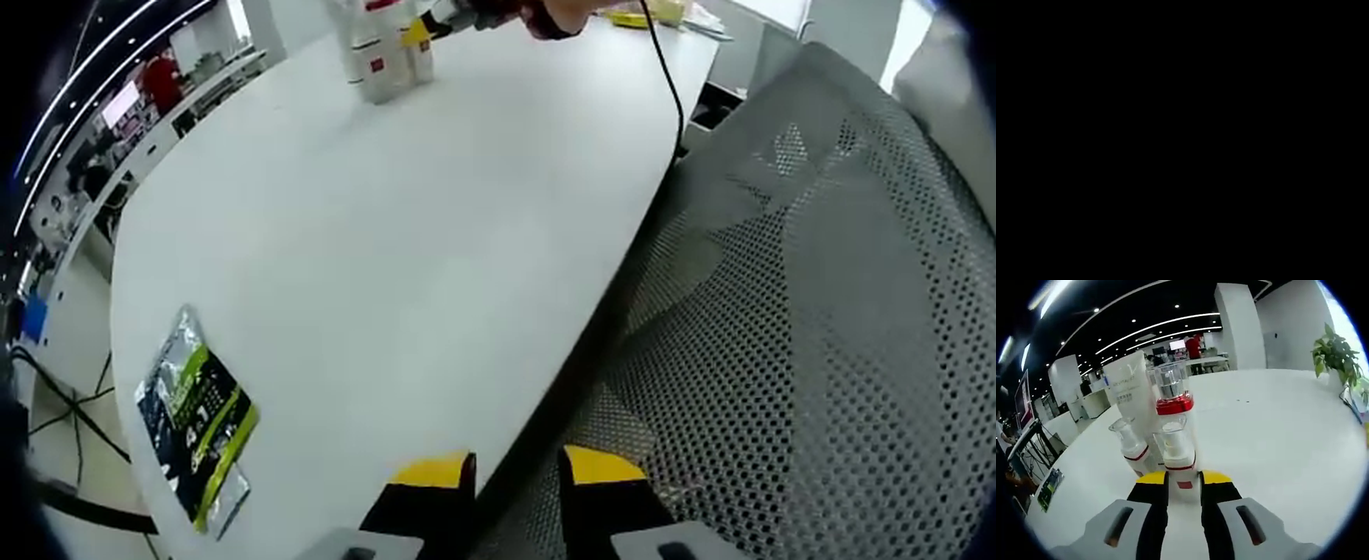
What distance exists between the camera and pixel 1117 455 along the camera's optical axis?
266 millimetres

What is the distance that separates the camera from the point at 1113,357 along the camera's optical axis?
4608mm

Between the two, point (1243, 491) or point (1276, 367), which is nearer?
point (1243, 491)

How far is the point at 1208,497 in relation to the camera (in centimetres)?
6.7

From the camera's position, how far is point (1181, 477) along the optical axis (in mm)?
100

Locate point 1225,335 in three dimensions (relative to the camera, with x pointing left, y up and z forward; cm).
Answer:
(-97.6, 190.5, 225.9)

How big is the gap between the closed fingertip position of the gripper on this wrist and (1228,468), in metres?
0.087

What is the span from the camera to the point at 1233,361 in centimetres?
236.5

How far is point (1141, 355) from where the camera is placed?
0.364 ft

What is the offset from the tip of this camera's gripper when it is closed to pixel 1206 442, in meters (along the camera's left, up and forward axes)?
(-0.037, 0.004, 0.123)

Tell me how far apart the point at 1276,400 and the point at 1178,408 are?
1.290ft

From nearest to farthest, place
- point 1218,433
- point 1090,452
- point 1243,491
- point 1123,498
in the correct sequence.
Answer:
1. point 1243,491
2. point 1123,498
3. point 1218,433
4. point 1090,452

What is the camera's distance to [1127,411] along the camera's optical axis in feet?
0.442

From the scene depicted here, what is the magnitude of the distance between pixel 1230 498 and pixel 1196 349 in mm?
4204

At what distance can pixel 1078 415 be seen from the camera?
312.9 cm

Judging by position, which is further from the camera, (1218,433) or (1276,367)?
(1276,367)

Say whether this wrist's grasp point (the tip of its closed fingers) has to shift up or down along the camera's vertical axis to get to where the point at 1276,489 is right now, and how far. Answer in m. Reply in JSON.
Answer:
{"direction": "down", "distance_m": 0.048}

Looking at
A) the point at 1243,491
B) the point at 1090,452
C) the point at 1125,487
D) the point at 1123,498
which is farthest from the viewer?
the point at 1090,452

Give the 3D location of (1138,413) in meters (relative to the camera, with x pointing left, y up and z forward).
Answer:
(0.052, 0.004, 0.134)

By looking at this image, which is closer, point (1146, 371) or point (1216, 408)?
point (1146, 371)

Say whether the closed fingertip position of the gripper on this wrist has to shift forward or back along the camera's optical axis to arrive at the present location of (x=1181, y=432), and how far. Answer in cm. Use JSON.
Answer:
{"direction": "back", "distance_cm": 3.3}

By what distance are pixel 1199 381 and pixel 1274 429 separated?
0.568 metres

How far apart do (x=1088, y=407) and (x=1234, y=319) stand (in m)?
4.235

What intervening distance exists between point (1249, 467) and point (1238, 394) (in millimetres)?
334

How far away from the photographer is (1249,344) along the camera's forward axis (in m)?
1.904

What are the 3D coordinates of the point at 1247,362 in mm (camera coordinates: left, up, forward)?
(-1308, 1130, 2101)

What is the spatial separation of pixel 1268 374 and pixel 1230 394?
46.8 centimetres
